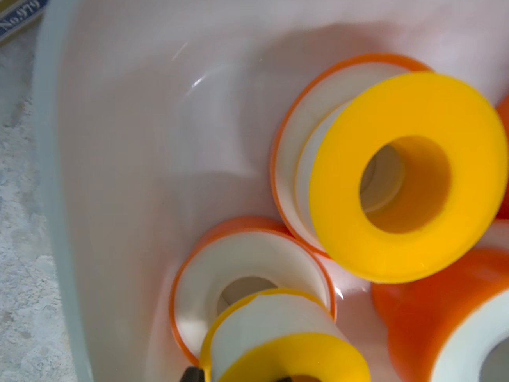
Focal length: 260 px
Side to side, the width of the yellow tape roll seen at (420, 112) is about 5.7 cm.
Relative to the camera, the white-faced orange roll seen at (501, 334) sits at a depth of 8.7 cm.
